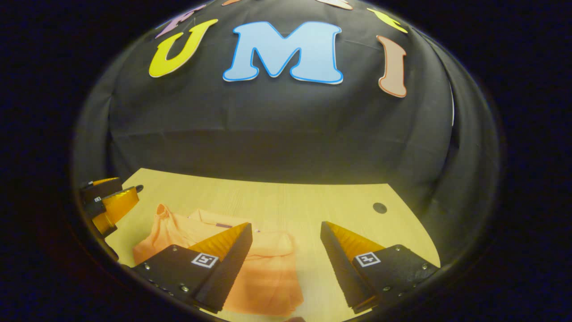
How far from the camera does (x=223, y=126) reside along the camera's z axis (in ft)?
1.243

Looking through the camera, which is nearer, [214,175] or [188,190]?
[188,190]

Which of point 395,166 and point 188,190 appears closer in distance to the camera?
point 188,190

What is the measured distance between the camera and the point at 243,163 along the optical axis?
438 millimetres

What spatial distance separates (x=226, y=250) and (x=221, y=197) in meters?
0.311

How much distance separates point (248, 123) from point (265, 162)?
14.3 cm

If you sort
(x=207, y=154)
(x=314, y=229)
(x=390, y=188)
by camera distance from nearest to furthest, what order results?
(x=314, y=229), (x=207, y=154), (x=390, y=188)

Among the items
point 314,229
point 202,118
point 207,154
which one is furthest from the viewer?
point 207,154

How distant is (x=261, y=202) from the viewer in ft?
1.214

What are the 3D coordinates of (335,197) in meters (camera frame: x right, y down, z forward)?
(0.150, 0.112, 0.412)

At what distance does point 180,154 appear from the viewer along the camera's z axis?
408mm

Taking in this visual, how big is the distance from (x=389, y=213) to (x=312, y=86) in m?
0.492

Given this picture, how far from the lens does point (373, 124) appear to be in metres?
0.387

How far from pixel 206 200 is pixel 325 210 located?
0.329 meters

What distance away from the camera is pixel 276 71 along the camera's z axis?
1.028 feet

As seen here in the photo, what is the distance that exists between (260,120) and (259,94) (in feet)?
0.280

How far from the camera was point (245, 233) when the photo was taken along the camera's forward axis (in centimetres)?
12.7

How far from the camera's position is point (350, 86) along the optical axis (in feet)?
1.081

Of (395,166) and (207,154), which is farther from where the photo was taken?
(395,166)

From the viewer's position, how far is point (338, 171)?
0.469 meters

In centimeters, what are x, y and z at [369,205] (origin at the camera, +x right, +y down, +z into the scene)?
(25.9, 14.4, 37.8)

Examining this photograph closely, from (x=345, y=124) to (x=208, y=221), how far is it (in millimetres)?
476

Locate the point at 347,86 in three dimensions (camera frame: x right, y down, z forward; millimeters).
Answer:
(179, -258, 332)
